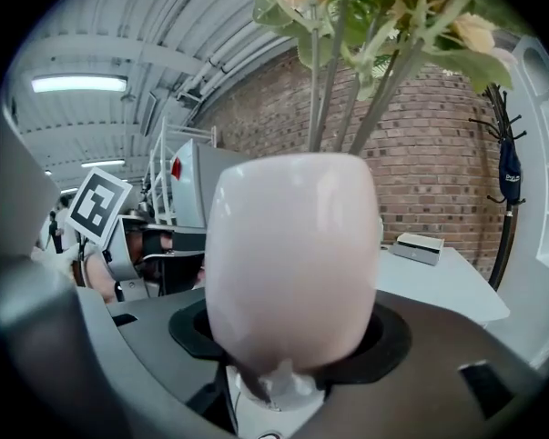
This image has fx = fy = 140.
**Question:** As seen in the photo, which lies farther from the camera: the point at <229, 146> or the point at <332, 302>?
**Answer:** the point at <229, 146>

**Question:** For this image, determine the depth of the vase at <292, 256>.
**Answer:** around 2 inches

**Question:** What depth would a depth sensor at the camera report for the point at <196, 127>?
**Answer:** around 71 inches

**Question:** Say the depth of the point at <299, 151>.
**Answer:** around 37 inches

**Question:** depth of the point at <168, 127>
**Answer:** around 41 inches

